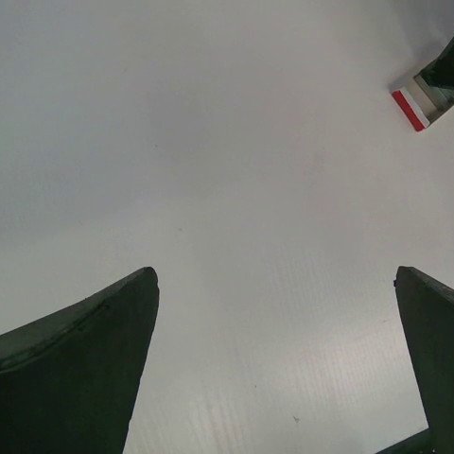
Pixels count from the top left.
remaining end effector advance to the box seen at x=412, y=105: 19.6 centimeters
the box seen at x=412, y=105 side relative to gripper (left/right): Right
